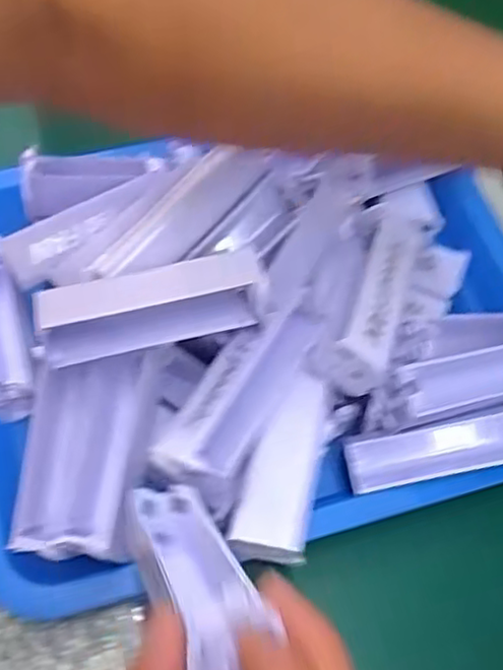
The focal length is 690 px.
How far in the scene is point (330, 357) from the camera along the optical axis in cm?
32.9

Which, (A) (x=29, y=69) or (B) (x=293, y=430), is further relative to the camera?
(B) (x=293, y=430)

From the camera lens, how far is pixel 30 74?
24.9 cm

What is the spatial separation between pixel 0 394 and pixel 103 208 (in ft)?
0.371

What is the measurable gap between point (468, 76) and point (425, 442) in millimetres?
187

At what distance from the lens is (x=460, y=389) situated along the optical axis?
36.3 centimetres

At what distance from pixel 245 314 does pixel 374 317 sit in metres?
0.061

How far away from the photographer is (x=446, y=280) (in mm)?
418

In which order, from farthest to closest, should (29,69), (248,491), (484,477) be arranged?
(484,477), (248,491), (29,69)

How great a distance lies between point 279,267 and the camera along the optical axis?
358 mm

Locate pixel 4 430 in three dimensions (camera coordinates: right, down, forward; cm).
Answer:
(-13.3, 5.2, 36.6)

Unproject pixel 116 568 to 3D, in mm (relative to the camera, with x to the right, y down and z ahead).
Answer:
(-62, 107, 310)

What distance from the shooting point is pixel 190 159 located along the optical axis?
0.368 m

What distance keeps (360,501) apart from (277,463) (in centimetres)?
5.1

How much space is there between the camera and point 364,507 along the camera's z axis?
0.338 meters

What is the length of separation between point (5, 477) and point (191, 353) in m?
0.114

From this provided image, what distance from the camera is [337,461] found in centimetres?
35.9

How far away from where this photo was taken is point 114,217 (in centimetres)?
37.5

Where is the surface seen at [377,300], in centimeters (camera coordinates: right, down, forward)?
(6.0, -1.6, 33.4)

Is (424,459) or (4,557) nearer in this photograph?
(4,557)

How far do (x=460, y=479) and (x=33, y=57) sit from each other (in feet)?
0.865

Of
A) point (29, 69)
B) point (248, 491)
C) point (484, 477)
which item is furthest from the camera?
point (484, 477)

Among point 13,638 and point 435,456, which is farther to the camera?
point 435,456
